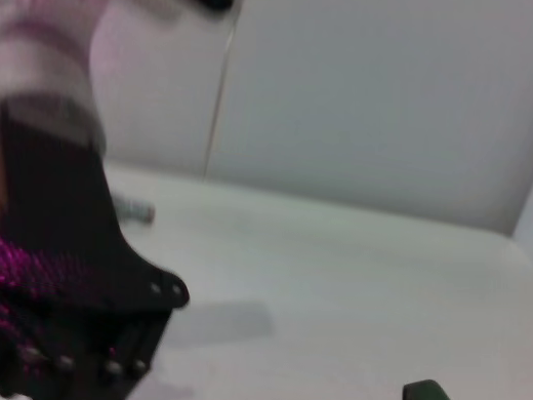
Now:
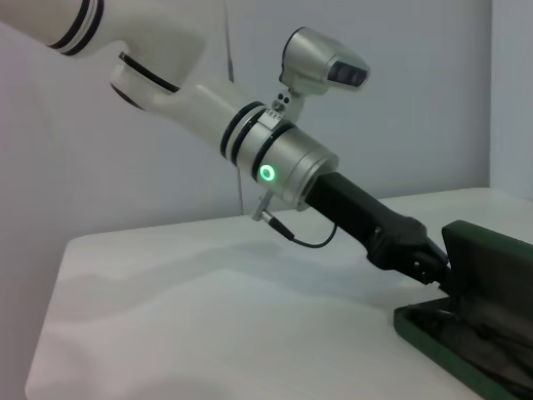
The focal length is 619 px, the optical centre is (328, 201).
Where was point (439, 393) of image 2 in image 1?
out of view
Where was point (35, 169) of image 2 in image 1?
out of view
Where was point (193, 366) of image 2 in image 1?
out of view
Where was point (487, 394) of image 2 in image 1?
out of view
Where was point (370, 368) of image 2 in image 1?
out of view
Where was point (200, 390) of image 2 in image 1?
out of view
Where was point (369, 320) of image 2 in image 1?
out of view
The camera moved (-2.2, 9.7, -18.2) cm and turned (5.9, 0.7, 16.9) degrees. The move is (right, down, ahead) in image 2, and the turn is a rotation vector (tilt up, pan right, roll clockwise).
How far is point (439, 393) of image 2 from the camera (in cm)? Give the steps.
In image 1: out of view, so can't triangulate
Depth ≈ 39.9 cm
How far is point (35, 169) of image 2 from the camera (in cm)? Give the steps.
In image 1: out of view, so can't triangulate
Depth ≈ 71.1 cm
